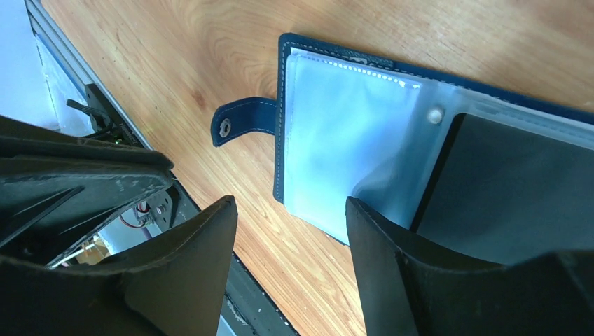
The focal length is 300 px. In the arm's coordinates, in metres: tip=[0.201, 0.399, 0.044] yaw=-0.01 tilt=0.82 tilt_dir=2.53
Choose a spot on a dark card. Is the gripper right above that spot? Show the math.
Dark card: pixel (511, 189)
Going straight down, the gripper lands at: (307, 187)
Error right in the picture: about 0.087 m
Error up in the picture: about 0.032 m
Picture right, in the arm's axes = (cos(yaw), sin(yaw)) = (cos(-0.01), sin(-0.01)) = (1.000, -0.010)
Picture up, in the arm's axes = (-sin(yaw), cos(yaw)) = (0.010, 1.000)
Move = error right * picture right + error up * picture up = 0.087 * (1.000, -0.010) + 0.032 * (0.010, 1.000) = (0.087, 0.031) m
Goal = tip + move = (0.201, 0.399) + (0.087, 0.031) = (0.288, 0.430) m
Length of the move = sqrt(0.087^2 + 0.031^2) = 0.092 m
Lined up (within 0.02 m)? 0.092 >= 0.02, so no
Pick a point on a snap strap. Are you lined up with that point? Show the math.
Snap strap: pixel (242, 120)
Going straight down, the gripper lands at: (307, 187)
Error right in the picture: about -0.037 m
Error up in the picture: about 0.032 m
Picture right, in the arm's axes = (cos(yaw), sin(yaw)) = (cos(-0.01), sin(-0.01)) = (1.000, -0.010)
Picture up, in the arm's axes = (-sin(yaw), cos(yaw)) = (0.010, 1.000)
Move = error right * picture right + error up * picture up = -0.037 * (1.000, -0.010) + 0.032 * (0.010, 1.000) = (-0.037, 0.032) m
Goal = tip + move = (0.201, 0.399) + (-0.037, 0.032) = (0.164, 0.431) m
Length of the move = sqrt((-0.037)^2 + 0.032^2) = 0.049 m
Lined up (within 0.02 m)? 0.049 >= 0.02, so no
